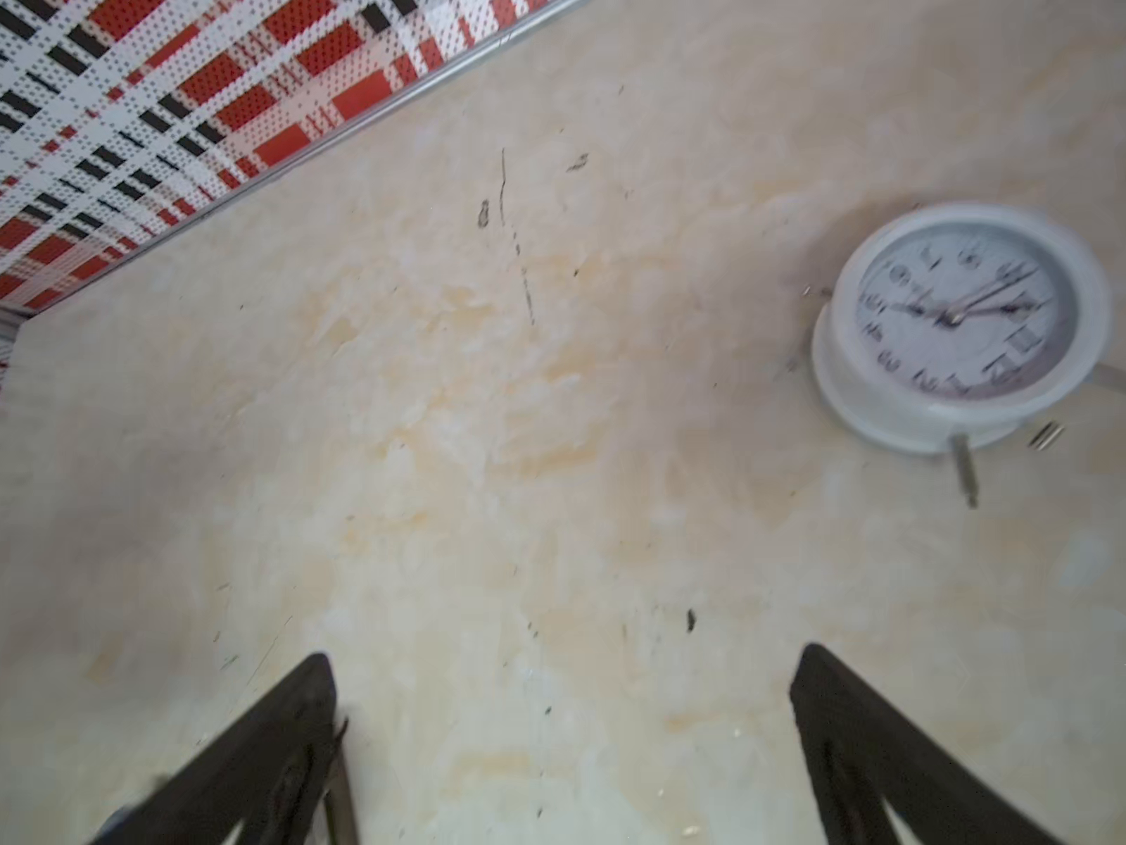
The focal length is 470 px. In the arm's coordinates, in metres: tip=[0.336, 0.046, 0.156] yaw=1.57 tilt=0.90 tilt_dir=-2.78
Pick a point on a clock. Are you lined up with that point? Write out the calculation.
Clock: at (958, 329)
Where the gripper would land if lowered vertically: (682, 634)
Error right in the image ≈ 0.118 m
Error up in the image ≈ 0.102 m
Image right, in the arm's axes = (cos(yaw), sin(yaw)) = (cos(1.57), sin(1.57)) = (0.001, 1.000)
Image up, in the arm's axes = (-sin(yaw), cos(yaw)) = (-1.000, 0.001)
Move = error right × image right + error up × image up = 0.118 × (0.001, 1.000) + 0.102 × (-1.000, 0.001) = (-0.102, 0.118) m
Target = tip + move = (0.336, 0.046) + (-0.102, 0.118) = (0.234, 0.164) m
Length of the move = √((-0.102)² + 0.118²) = 0.156 m
Lined up (within 0.02 m)? 0.156 ≥ 0.02, so no
